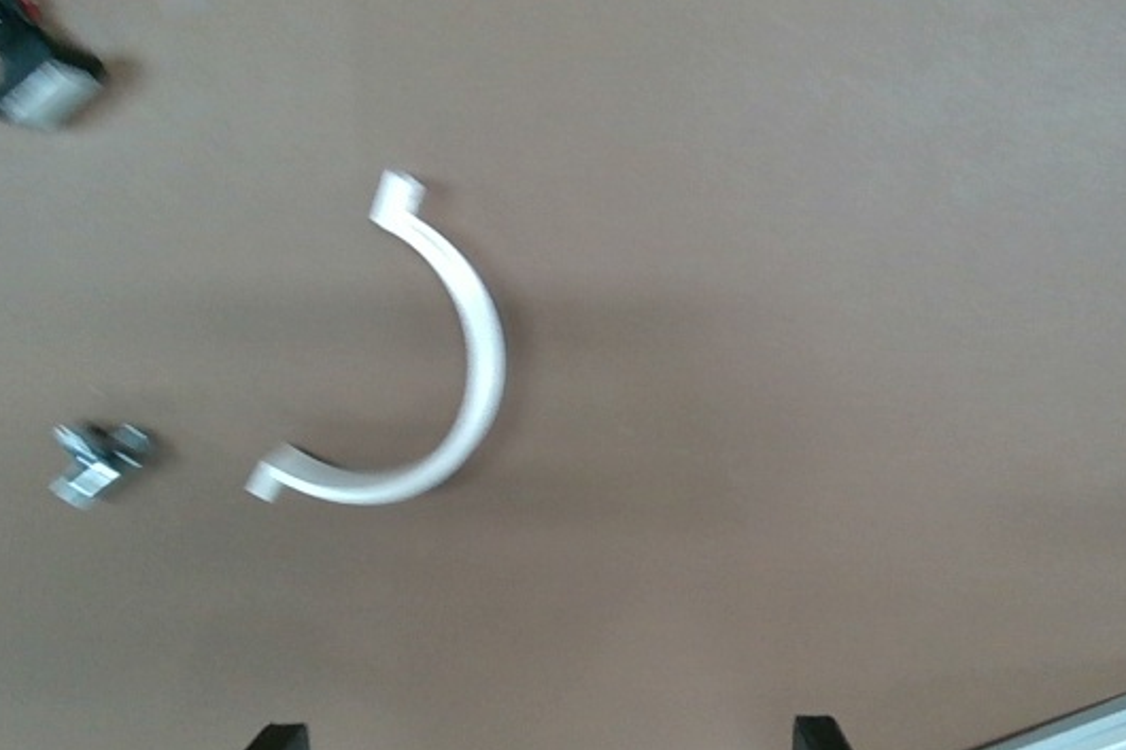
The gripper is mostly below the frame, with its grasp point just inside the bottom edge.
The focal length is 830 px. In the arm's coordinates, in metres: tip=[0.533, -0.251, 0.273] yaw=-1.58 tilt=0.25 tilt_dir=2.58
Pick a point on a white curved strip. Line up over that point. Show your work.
White curved strip: pixel (287, 470)
Where the gripper would land: (657, 390)
Offset right in the picture ≈ -0.201 m
Offset up in the picture ≈ -0.042 m
Picture right, in the arm's axes = (cos(yaw), sin(yaw)) = (cos(-1.58), sin(-1.58)) = (-0.009, -1.000)
Picture up, in the arm's axes = (-sin(yaw), cos(yaw)) = (1.000, -0.009)
Move = offset right · picture right + offset up · picture up = -0.201 · (-0.009, -1.000) + (-0.042) · (1.000, -0.009) = (-0.040, 0.201) m
New position = tip + move = (0.533, -0.251) + (-0.040, 0.201) = (0.493, -0.050) m
Length of the move = √((-0.040)² + 0.201²) = 0.205 m
Lined up before moving (within 0.02 m)? 0.205 ≥ 0.02, so no
